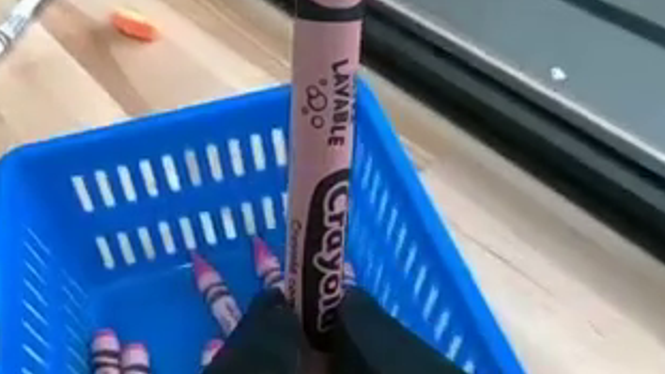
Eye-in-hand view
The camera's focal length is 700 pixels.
The estimated distance from the surface at (383,287) to the surface at (351,360) is 0.13 m.
Depth-wise, the surface at (161,101) exceeds the surface at (383,287) by 0.09 m.
The vector from the surface at (563,165) to the surface at (398,92) has a length of 0.08 m.
